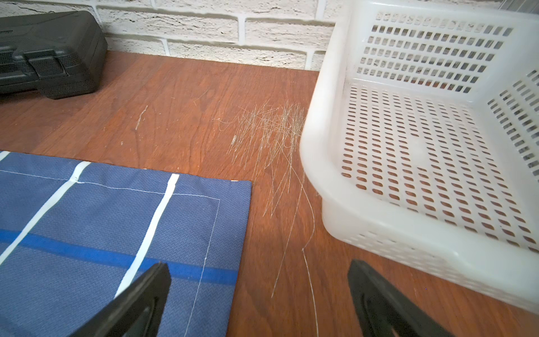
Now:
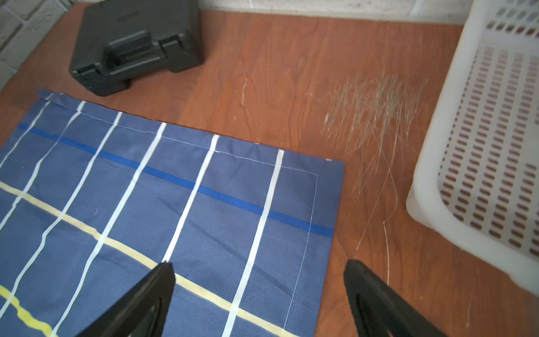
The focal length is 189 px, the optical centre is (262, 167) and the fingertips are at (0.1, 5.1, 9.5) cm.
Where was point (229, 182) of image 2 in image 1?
[87, 224]
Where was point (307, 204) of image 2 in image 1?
[201, 240]
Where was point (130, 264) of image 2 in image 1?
out of view
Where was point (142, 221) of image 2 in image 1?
out of view
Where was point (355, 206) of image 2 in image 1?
[267, 234]
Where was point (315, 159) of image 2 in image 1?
[219, 181]
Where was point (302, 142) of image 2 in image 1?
[205, 164]
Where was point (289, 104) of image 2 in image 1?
[193, 128]
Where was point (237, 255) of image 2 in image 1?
out of view
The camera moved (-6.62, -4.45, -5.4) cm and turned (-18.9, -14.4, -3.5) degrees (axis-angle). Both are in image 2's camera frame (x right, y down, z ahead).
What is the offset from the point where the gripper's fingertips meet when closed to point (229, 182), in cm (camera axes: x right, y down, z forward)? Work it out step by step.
In image 1: (87, 224)
Lens distortion: small
Corrected for the turn = (87, 224) rotated by (18.9, 14.4, 3.5) degrees = (163, 148)
Disparity in x = 163 − 229 = -66 px
Pixels from centre = 163 − 262 = -99 px
Depth = (focal length × move right − pixels from centre × move ahead) ÷ disparity = (189 × (-6.62) − (-99) × (-5.4)) ÷ (-66) = (-1251.18 − 534.6) ÷ (-66) = -1785.78 ÷ (-66) = 27.1 cm
Right of the camera = (x − centre x) × depth ÷ focal length = (229 − 262) × 27.1 ÷ 189 = -4.7 cm
Down from the camera = (y − centre y) × depth ÷ focal length = (182 − 167) × 27.1 ÷ 189 = 2.2 cm
From the fingertips = (right, down, depth) − fingertips = (-4.7, 2.2, 27.1) − (0.1, 5.1, 9.5) = (-4.8, -2.9, 17.6) cm
If I closed now, would that point be between the fingertips? no
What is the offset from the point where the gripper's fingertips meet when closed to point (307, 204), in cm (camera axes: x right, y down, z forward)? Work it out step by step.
In image 1: (201, 240)
Lens distortion: small
Corrected for the turn = (201, 240) rotated by (18.9, 14.4, 3.5) degrees = (251, 170)
Disparity in x = 251 − 307 = -56 px
Pixels from centre = 251 − 262 = -11 px
Depth = (focal length × move right − pixels from centre × move ahead) ÷ disparity = (189 × (-6.62) − (-11) × (-5.4)) ÷ (-56) = (-1251.18 − 59.4) ÷ (-56) = -1310.58 ÷ (-56) = 23.4 cm
Right of the camera ≈ 5.5 cm
Down from the camera ≈ 4.3 cm
From the fingertips = (right, down, depth) − fingertips = (5.5, 4.3, 23.4) − (0.1, 5.1, 9.5) = (5.4, -0.8, 13.9) cm
If I closed now, would that point be between the fingertips? no
